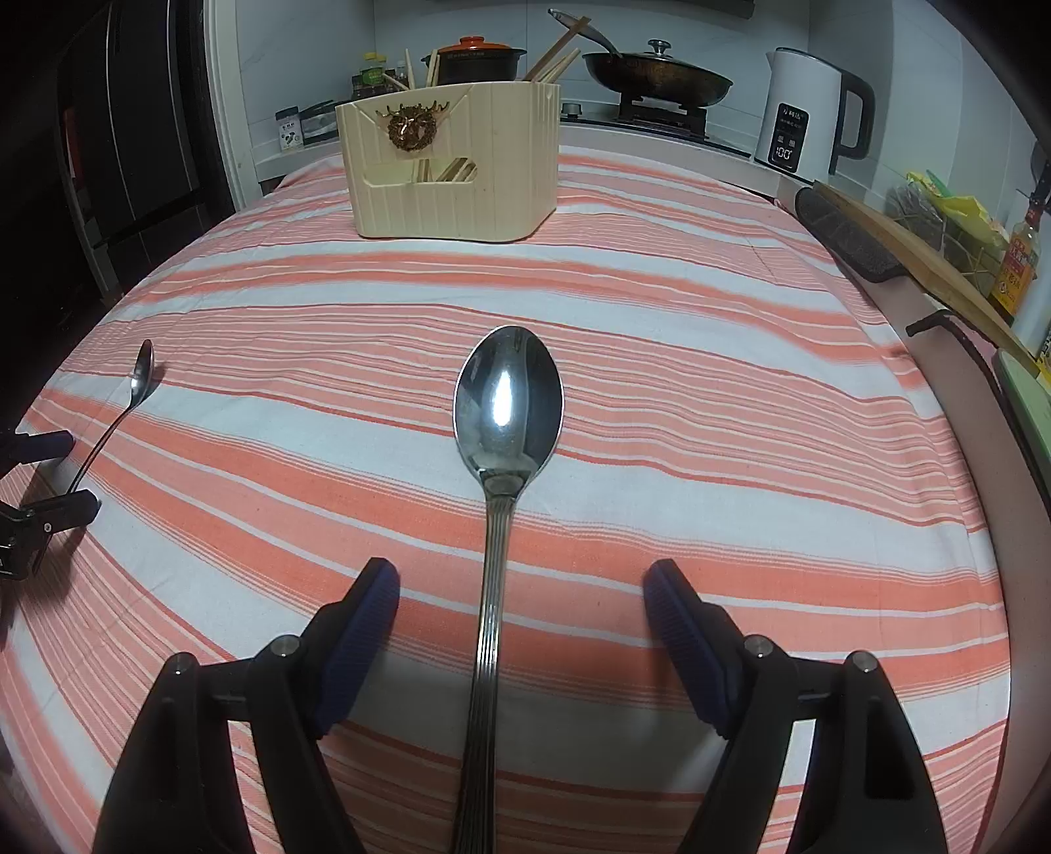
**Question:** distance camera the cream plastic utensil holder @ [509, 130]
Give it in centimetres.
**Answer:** The camera is 20.0 cm from the cream plastic utensil holder @ [509, 130].

